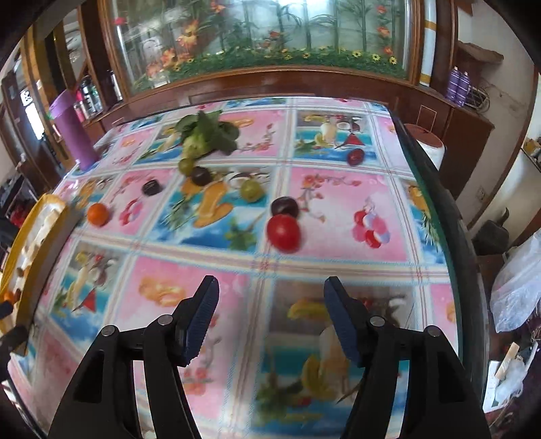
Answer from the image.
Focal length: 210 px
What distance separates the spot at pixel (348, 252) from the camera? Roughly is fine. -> approximately 17 centimetres
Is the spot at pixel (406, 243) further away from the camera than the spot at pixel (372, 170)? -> no
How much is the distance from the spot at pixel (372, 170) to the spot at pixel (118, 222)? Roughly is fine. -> approximately 34 centimetres
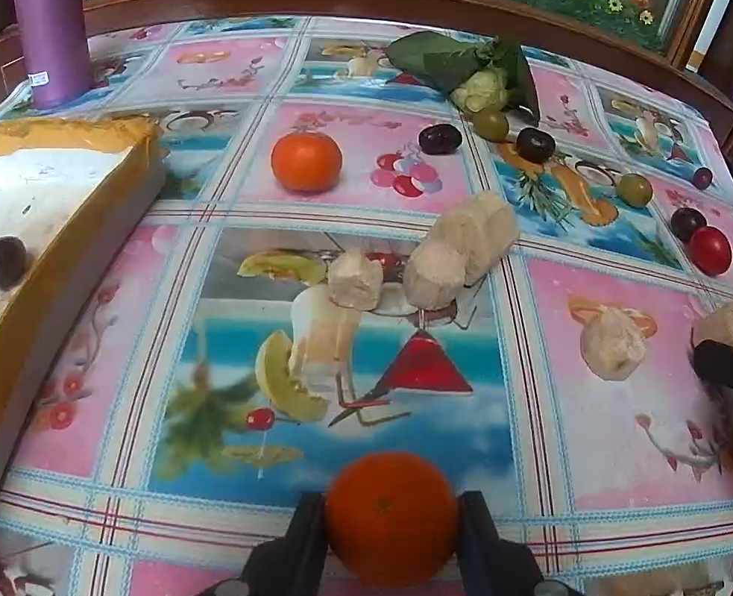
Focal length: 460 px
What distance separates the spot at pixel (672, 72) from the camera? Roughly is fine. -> approximately 99 centimetres
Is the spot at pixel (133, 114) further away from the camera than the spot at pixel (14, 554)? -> yes
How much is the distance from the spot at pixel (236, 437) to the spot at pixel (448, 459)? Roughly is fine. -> approximately 7 centimetres
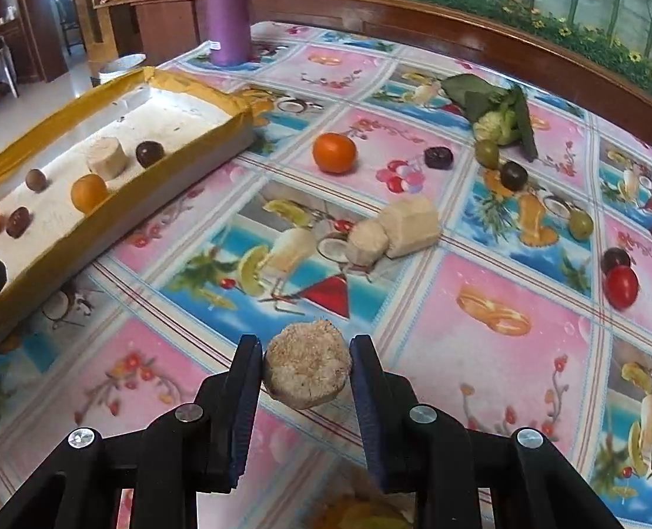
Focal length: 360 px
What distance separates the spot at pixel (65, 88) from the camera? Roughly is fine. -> approximately 228 centimetres
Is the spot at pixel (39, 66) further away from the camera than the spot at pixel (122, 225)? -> yes
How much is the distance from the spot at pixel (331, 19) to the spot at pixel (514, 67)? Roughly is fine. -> approximately 68 centimetres
